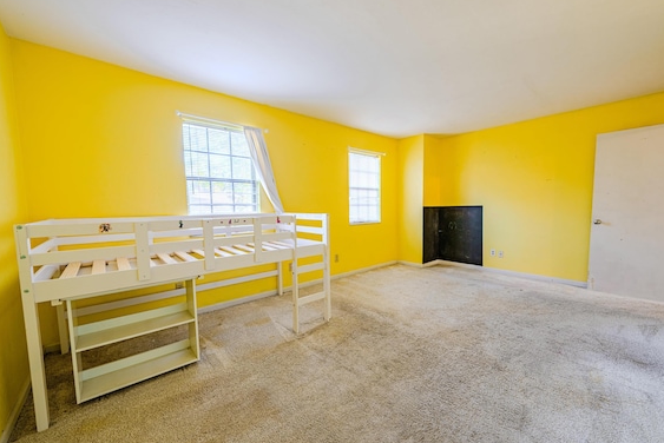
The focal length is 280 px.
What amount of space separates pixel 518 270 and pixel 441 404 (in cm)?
360

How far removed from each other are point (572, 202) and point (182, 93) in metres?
5.08

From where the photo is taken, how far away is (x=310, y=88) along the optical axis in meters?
3.08

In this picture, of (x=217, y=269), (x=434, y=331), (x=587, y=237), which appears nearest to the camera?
(x=217, y=269)

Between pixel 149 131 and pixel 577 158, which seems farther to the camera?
pixel 577 158

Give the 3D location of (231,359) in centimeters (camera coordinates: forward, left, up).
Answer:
(216, 76, -107)

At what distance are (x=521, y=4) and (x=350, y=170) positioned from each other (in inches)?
125

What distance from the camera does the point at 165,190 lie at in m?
2.93

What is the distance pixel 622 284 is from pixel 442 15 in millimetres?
3805

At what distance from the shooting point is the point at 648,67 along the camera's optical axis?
8.22 feet

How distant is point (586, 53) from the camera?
7.49ft

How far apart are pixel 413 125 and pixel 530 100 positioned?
1.57 metres

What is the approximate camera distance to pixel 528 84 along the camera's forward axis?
290cm

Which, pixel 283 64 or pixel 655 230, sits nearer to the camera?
pixel 283 64

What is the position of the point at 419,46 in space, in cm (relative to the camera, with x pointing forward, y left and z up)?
(223, -70, 139)

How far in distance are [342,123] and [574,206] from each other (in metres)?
3.54

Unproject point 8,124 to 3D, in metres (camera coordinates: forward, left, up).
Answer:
(2.14, 2.29, 0.69)

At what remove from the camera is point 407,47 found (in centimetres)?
225

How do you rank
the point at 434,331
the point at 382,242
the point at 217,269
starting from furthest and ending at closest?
the point at 382,242 > the point at 434,331 > the point at 217,269

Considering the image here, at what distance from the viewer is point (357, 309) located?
10.2 ft

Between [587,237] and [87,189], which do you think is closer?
[87,189]

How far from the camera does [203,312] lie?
3.10 meters

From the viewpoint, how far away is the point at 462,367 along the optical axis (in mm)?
1942
